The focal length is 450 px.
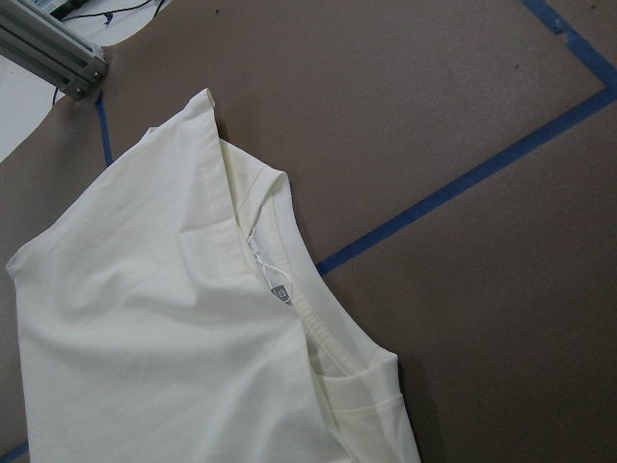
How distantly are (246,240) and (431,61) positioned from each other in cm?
19.5

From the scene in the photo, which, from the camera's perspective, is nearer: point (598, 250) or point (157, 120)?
point (598, 250)

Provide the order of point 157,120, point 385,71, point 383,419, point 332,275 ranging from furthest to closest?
point 157,120, point 385,71, point 332,275, point 383,419

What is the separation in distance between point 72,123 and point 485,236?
517 mm

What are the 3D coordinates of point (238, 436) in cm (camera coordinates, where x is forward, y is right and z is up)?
(29.8, -4.8, -13.8)

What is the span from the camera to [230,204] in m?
0.370

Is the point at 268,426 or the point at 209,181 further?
the point at 209,181

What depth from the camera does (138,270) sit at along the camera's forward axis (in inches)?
16.25

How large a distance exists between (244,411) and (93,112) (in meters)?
0.421

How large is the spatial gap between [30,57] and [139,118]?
0.143 m

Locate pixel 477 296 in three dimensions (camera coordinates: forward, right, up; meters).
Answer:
(0.260, 0.098, -0.039)

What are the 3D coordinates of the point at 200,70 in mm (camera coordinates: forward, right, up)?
(461, -113, 164)

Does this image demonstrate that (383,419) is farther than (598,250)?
Yes

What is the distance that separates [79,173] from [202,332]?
0.296 metres

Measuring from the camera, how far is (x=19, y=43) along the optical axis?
48.2cm

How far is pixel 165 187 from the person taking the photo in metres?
0.426

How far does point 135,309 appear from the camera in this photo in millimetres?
401

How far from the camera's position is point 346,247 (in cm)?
31.4

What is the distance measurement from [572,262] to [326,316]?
15.2 cm

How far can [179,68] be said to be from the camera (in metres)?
0.480

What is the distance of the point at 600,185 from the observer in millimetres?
245

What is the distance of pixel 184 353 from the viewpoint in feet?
1.142

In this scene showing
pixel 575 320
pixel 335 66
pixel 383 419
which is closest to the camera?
pixel 575 320
